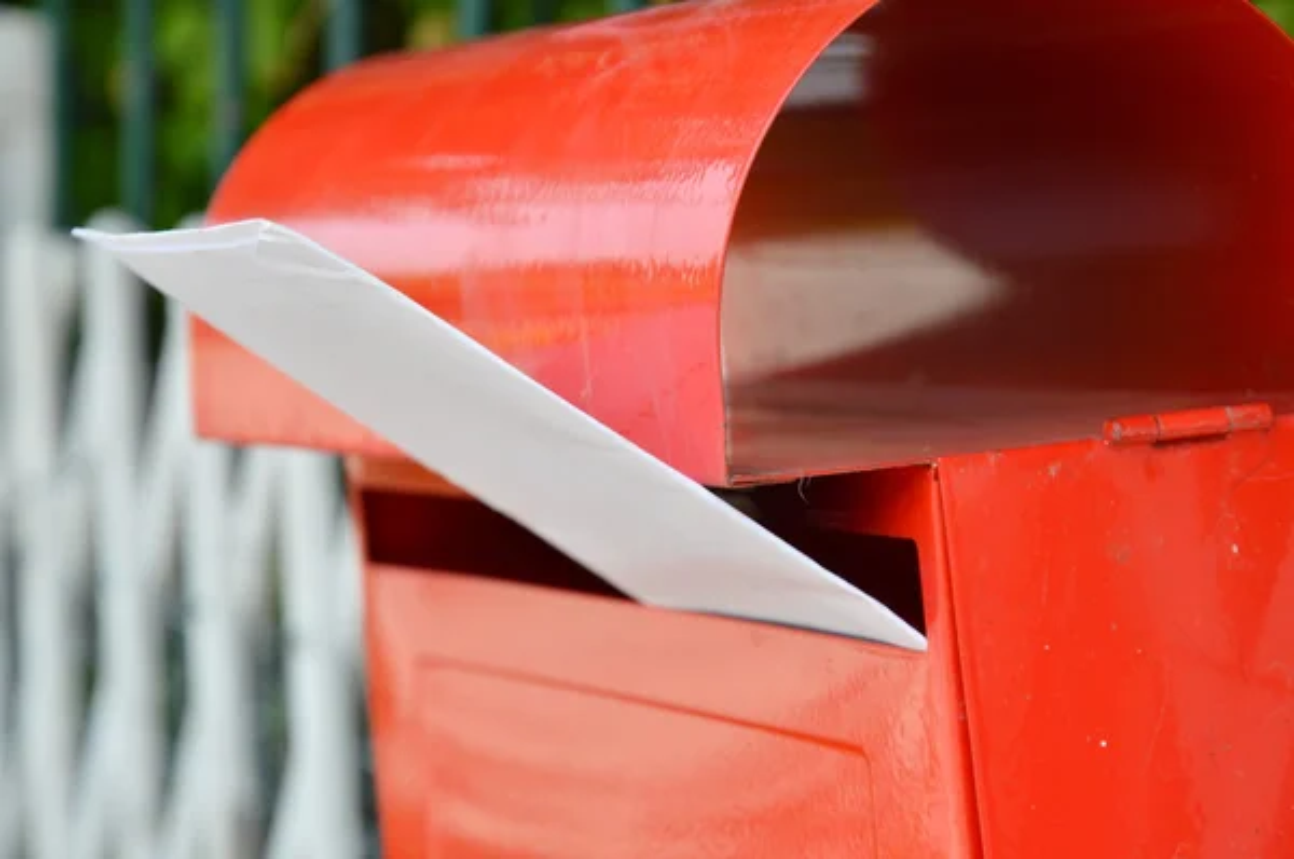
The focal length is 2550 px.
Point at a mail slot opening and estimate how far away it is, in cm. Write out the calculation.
Location: (546, 566)
Edges: (365, 532), (917, 566)
Apparent span = sqrt((917 - 365)^2 + (566 - 532)^2) = 553 px
Actual span ≈ 17.7 cm
Depth = focal length * actual span / apparent span = 2550 * 17.7 / 553 = 81.6 cm
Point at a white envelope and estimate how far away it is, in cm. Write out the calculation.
Location: (490, 428)
Edges: (76, 234), (924, 648)
Apparent span = sqrt((924 - 76)^2 + (648 - 234)^2) = 944 px
Actual span ≈ 23.3 cm
Depth = focal length * actual span / apparent span = 2550 * 23.3 / 944 = 62.9 cm
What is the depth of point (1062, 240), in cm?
74.3
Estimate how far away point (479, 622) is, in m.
0.762
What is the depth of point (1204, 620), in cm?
63.7
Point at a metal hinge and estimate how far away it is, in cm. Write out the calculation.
Location: (1189, 424)
Edges: (1105, 434), (1273, 415)
Apparent span = sqrt((1273 - 1105)^2 + (434 - 415)^2) = 169 px
Actual span ≈ 4.2 cm
Depth = focal length * actual span / apparent span = 2550 * 4.2 / 169 = 63.4 cm
